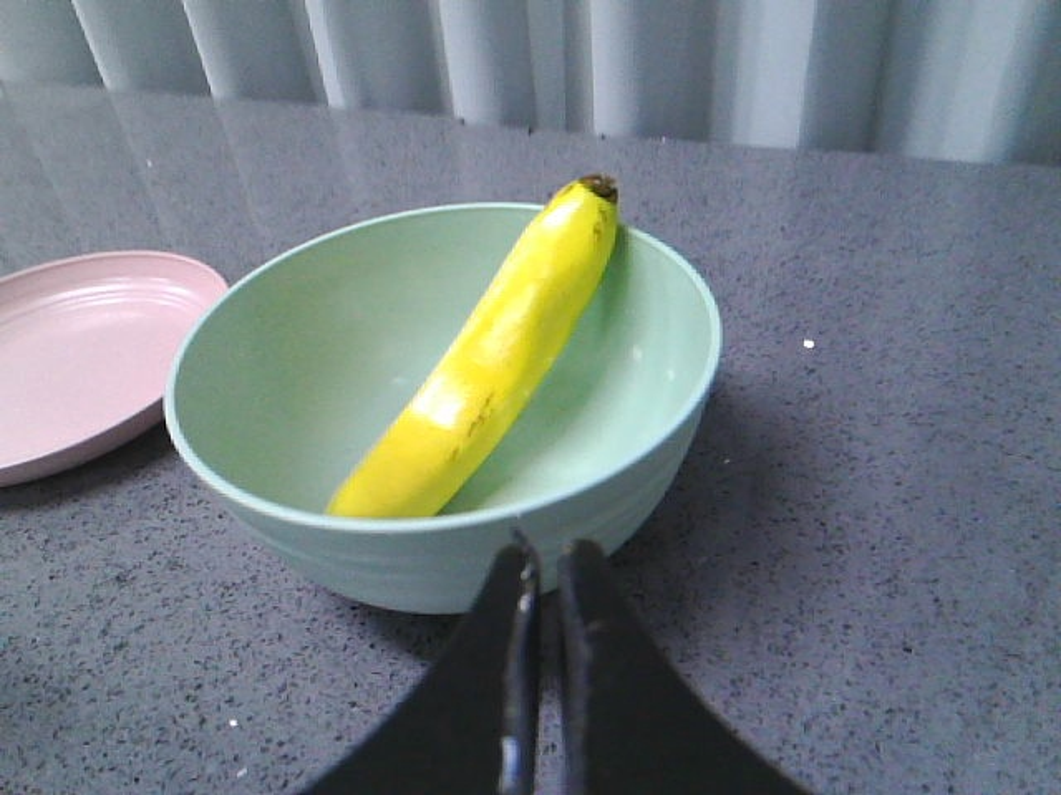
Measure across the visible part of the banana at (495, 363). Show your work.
True size ≈ 3.9 cm
Opposite edges: (457, 336), (533, 390)
Size in the image = √((533 − 457)² + (390 − 336)²) = 93 px
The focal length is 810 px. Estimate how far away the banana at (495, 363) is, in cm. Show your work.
Depth = focal length × true size / size in the image = 810 × 3.9 / 93 = 34.0 cm
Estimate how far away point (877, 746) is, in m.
0.257
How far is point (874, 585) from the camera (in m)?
0.305
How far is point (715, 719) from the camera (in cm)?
7.3
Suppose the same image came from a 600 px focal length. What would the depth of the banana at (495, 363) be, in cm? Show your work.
Depth = focal length × true size / size in the image = 600 × 3.9 / 93 = 25.2 cm
